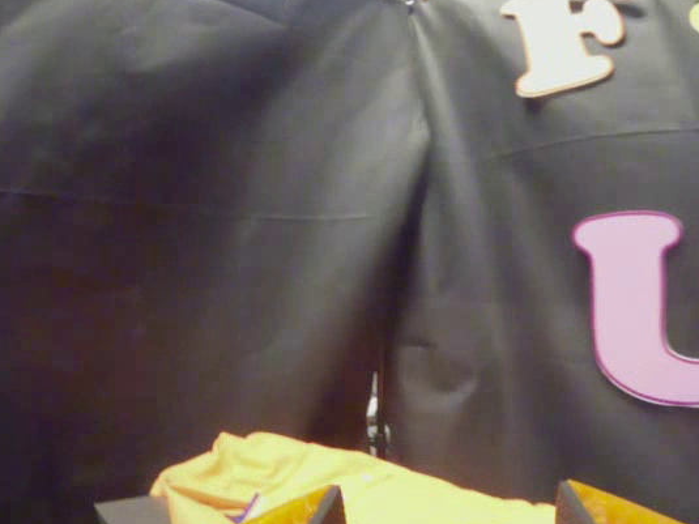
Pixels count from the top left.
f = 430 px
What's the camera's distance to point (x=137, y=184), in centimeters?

Approx. 50.7 cm

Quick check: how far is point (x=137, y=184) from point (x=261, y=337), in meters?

Approx. 0.297 m

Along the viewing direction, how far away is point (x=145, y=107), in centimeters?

Approx. 50.8 cm

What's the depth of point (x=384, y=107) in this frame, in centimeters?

Approx. 75.4 cm

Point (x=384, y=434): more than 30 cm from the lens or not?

Yes

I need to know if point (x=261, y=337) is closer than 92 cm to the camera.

Yes

